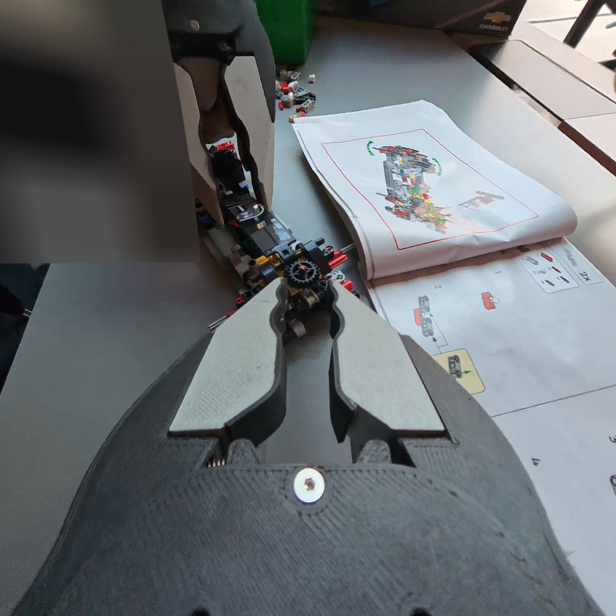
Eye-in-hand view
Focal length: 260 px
[INFO] measured depth of the spot at column 337, row 304: 11 cm
[INFO] the spot at column 372, row 426 distance to camera: 7 cm
[INFO] proximity winner the spot at column 548, row 171 vs the spot at column 251, row 295: The spot at column 251, row 295
[INFO] the spot at column 526, row 102 depth from viewpoint: 36 cm
